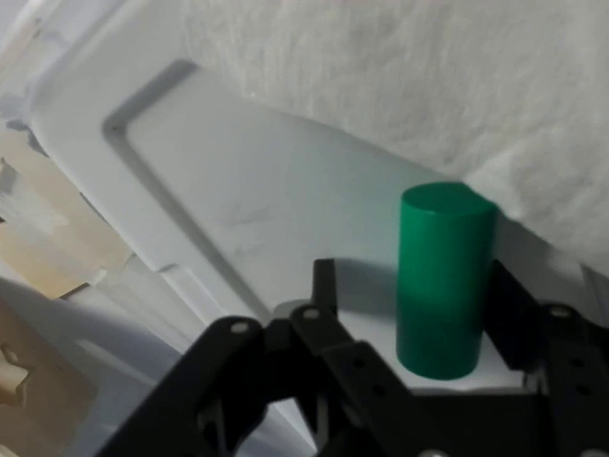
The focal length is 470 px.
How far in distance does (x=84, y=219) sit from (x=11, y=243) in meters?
0.055

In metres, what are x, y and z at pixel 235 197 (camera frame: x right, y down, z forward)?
(-0.023, -0.010, 0.156)

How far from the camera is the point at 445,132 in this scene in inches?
3.95

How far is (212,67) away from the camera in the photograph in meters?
0.110

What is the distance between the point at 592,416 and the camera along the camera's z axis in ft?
0.252

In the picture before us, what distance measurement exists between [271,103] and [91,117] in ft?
0.216

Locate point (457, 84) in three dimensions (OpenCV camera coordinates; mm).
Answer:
(31, -29, 93)

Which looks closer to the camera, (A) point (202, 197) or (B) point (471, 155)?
(B) point (471, 155)

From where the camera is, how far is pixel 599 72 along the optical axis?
0.081 m

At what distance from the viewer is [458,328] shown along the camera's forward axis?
0.469 feet

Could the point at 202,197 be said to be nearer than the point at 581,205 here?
No

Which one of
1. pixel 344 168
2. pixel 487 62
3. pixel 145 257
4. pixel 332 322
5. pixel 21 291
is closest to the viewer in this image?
pixel 487 62

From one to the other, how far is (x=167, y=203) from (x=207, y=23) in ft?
0.234

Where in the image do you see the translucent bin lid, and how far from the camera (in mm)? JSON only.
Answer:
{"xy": [219, 191], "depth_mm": 155}

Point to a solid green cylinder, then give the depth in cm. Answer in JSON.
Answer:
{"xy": [447, 279], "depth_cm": 13.5}

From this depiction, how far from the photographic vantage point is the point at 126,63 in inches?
5.29

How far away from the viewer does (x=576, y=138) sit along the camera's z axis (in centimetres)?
9.0

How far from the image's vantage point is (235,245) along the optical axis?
16.5cm

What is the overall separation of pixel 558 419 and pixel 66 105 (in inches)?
5.87
